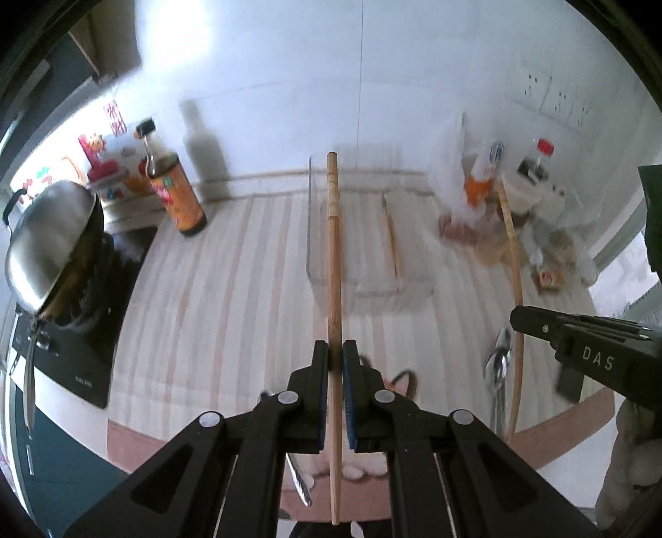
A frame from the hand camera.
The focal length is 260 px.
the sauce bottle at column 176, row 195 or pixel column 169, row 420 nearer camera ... Pixel column 169, row 420
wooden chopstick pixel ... column 333, row 248
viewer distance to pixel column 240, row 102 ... 31.2 centimetres
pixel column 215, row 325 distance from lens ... 32.3 centimetres
